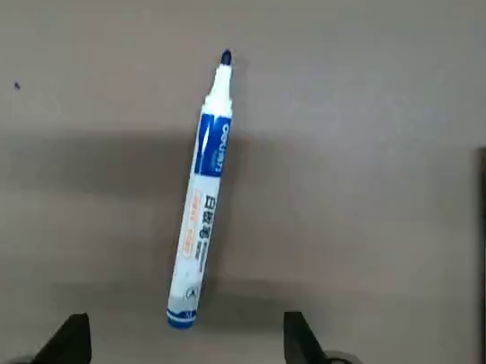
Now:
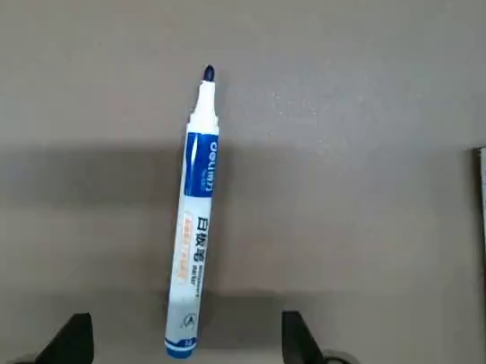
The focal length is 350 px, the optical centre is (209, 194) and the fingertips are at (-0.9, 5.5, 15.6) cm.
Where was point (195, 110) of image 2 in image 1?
[210, 93]
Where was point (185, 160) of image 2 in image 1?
[198, 140]
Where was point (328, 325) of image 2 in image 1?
[324, 320]
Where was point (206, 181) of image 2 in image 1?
[216, 161]
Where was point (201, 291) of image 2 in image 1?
[204, 268]
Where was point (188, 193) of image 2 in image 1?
[198, 172]
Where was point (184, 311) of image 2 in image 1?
[187, 284]
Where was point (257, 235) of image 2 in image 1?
[262, 221]
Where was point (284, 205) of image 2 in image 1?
[291, 195]
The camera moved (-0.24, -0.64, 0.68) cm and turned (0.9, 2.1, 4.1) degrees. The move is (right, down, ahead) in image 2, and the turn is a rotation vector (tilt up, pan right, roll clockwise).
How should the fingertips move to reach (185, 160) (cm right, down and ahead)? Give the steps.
Same point in image 1: (198, 140)
Lens distortion: small
Corrected for the turn = (198, 140) rotated by (-0.9, -2.1, -4.1) degrees = (182, 147)
Disparity in y = 147 − 160 = -13 px
Pixels from centre = 147 − 194 = -47 px
Depth = (focal length × move down − pixels from centre × move ahead) ÷ disparity = (350 × (-0.64) − (-47) × 0.68) ÷ (-13) = (-224 − (-31.96)) ÷ (-13) = -192.04 ÷ (-13) = 14.8 cm
Right of the camera = (x − centre x) × depth ÷ focal length = (185 − 209) × 14.8 ÷ 350 = -1.0 cm
Down from the camera = (y − centre y) × depth ÷ focal length = (160 − 194) × 14.8 ÷ 350 = -1.4 cm
Offset = (right, down, depth) − fingertips = (-1.0, -1.4, 14.8) − (-0.9, 5.5, 15.6) = (-0.1, -6.9, -0.8) cm
Would closing now pinch that exact spot? no
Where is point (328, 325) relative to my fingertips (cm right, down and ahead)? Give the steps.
Same point in image 1: (324, 320)
Lens distortion: small
Corrected for the turn = (324, 320) rotated by (-0.9, -2.1, -4.1) degrees = (319, 317)
Disparity in x = 319 − 328 = -9 px, too small to triangulate
Estimated depth ≈ 17.3 cm
Right of the camera = (x − centre x) × depth ÷ focal length = (328 − 209) × 17.3 ÷ 350 = 5.9 cm
Down from the camera = (y − centre y) × depth ÷ focal length = (325 − 194) × 17.3 ÷ 350 = 6.5 cm
Offset = (right, down, depth) − fingertips = (5.9, 6.5, 17.3) − (-0.9, 5.5, 15.6) = (6.8, 1.0, 1.7) cm
Would closing now pinch that exact spot? no
